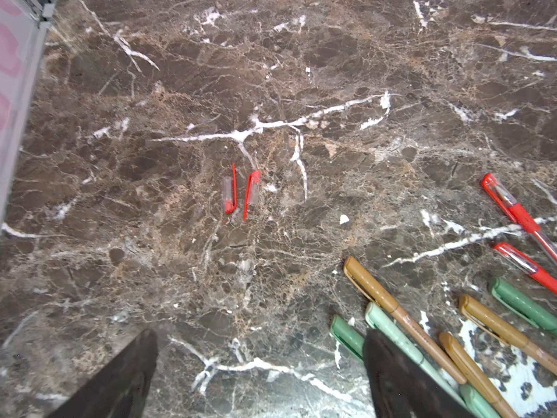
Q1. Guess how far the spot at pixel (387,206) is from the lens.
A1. 10.1 inches

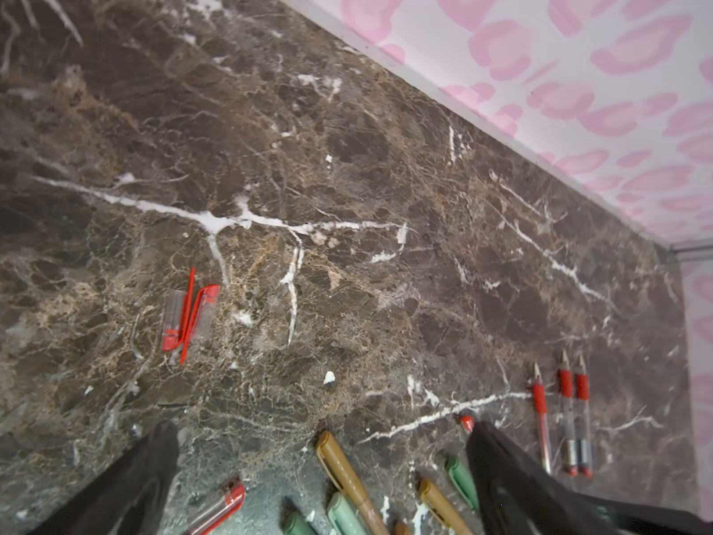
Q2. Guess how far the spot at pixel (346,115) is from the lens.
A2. 11.0 inches

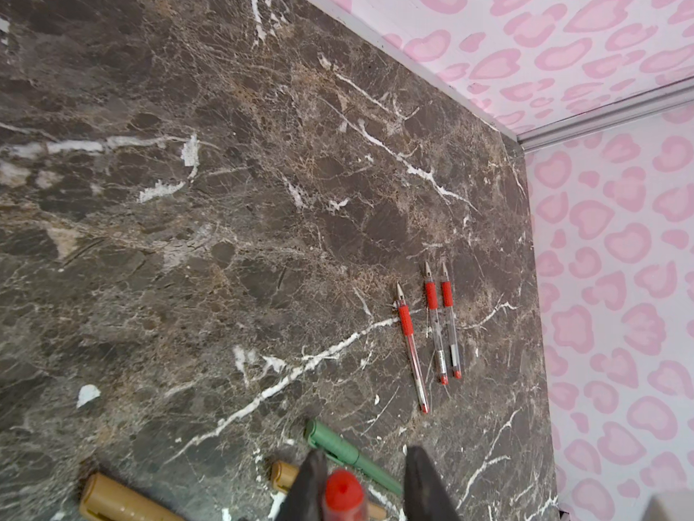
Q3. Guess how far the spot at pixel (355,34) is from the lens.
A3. 14.9 inches

